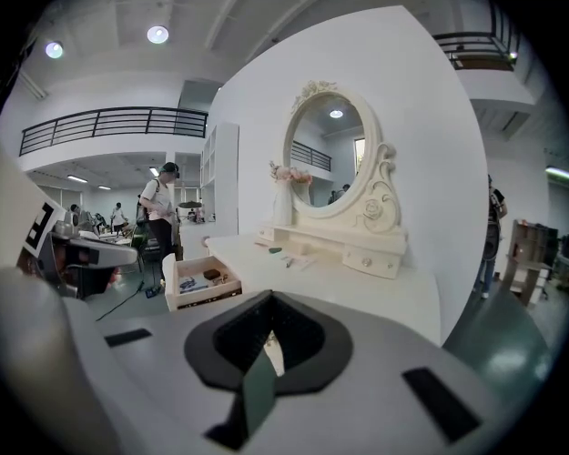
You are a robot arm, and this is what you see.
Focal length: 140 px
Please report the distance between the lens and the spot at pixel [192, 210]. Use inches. about 91.3 inches
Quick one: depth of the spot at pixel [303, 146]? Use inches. about 27.5 inches
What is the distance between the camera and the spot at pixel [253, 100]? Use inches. about 39.8 inches
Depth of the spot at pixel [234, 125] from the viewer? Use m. about 1.248 meters
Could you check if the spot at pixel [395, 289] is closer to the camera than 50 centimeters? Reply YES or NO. YES
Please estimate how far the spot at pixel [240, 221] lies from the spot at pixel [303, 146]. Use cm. about 98.4 centimeters
